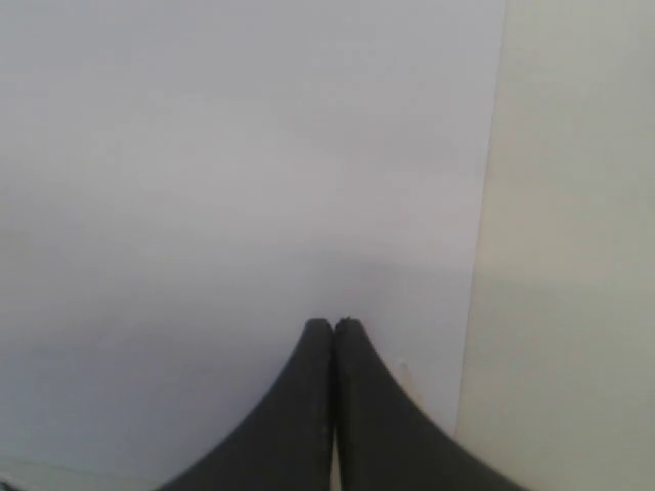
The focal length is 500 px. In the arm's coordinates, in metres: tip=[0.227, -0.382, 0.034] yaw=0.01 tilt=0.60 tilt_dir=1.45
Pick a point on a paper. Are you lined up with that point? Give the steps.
Paper: at (228, 173)
Where the gripper would land if it went straight down: (326, 355)
Error right in the image ≈ -0.029 m
Error up in the image ≈ 0.051 m
Image right, in the arm's axes = (cos(yaw), sin(yaw)) = (cos(0.01), sin(0.01)) = (1.000, 0.010)
Image up, in the arm's axes = (-sin(yaw), cos(yaw)) = (-0.010, 1.000)
Move = error right * image right + error up * image up = -0.029 * (1.000, 0.010) + 0.051 * (-0.010, 1.000) = (-0.030, 0.051) m
Goal = tip + move = (0.227, -0.382) + (-0.030, 0.051) = (0.197, -0.331) m
Length of the move = sqrt((-0.030)^2 + 0.051^2) = 0.059 m
Lined up (within 0.02 m)? 0.059 >= 0.02, so no
